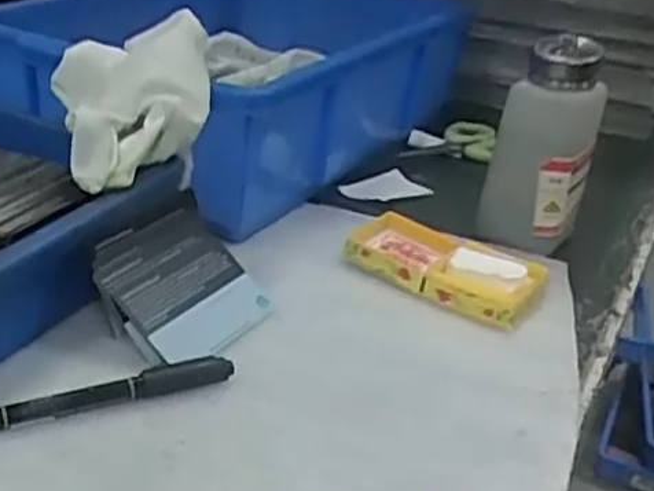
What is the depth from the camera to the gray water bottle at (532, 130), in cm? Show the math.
Edges: (576, 34), (518, 248)
Actual span across the view ≈ 13.9 cm
Span in the image = √((576 − 518)² + (248 − 34)²) = 222 px
Focal length ≈ 840 px
Distance from the camera = focal length × actual span / span in the image = 840 × 13.9 / 222 = 52.6 cm
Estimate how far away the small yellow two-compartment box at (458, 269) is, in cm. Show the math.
Edges: (348, 236), (536, 301)
Actual span across the view ≈ 11.9 cm
Span in the image = √((536 − 348)² + (301 − 236)²) = 199 px
Distance from the camera = focal length × actual span / span in the image = 840 × 11.9 / 199 = 50.2 cm
